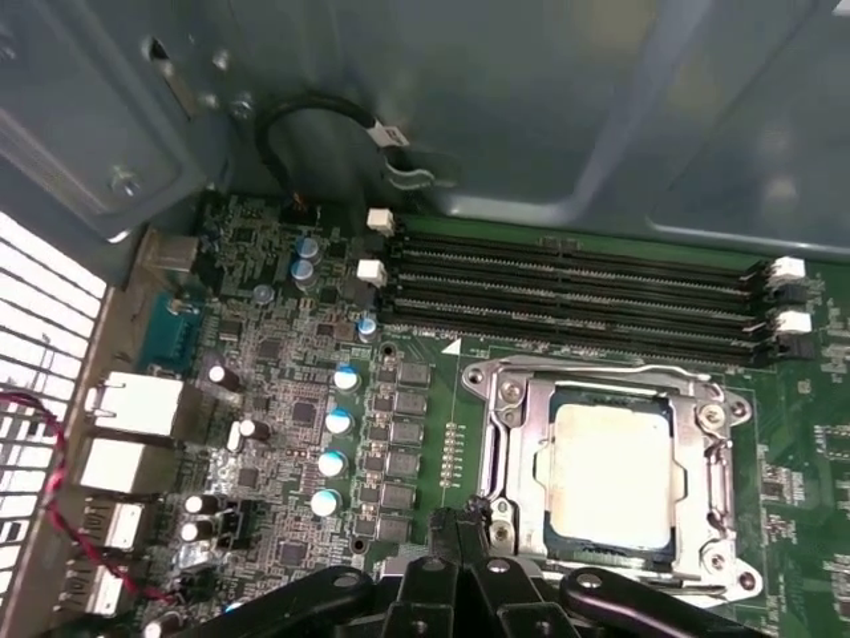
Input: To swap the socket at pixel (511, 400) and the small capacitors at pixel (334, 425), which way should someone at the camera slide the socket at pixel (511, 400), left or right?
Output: left
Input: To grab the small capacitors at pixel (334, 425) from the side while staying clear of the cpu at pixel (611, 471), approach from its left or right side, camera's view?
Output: left
